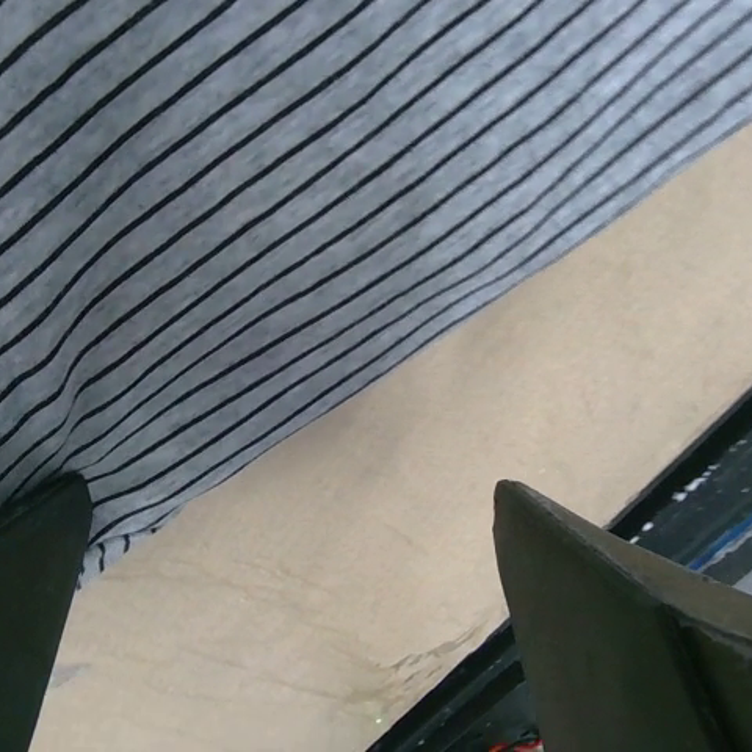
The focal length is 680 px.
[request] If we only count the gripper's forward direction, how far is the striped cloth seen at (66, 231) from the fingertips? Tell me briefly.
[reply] Roughly 1.5 cm.
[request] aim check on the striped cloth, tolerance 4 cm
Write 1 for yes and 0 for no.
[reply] 0
